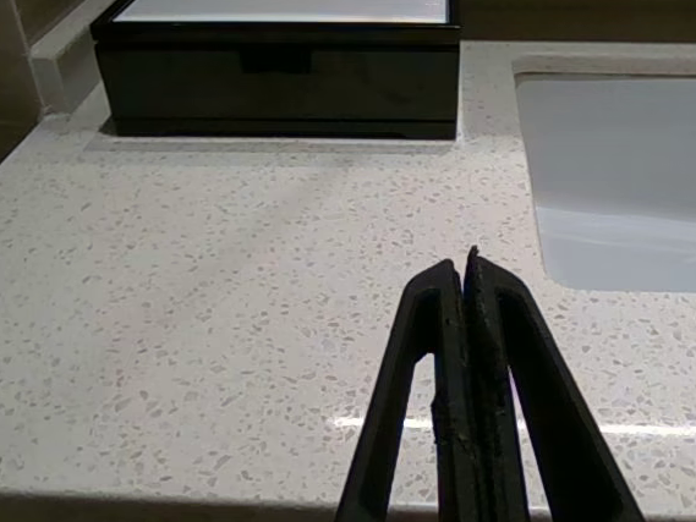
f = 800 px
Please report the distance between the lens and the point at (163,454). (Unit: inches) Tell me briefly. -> I'd estimate 11.9 inches.
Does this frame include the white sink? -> Yes.
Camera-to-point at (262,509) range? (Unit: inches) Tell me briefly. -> Roughly 11.1 inches from the viewpoint.
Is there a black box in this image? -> Yes.
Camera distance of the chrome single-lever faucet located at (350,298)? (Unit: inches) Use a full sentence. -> I can't tell, because I don't see any chrome single-lever faucet.
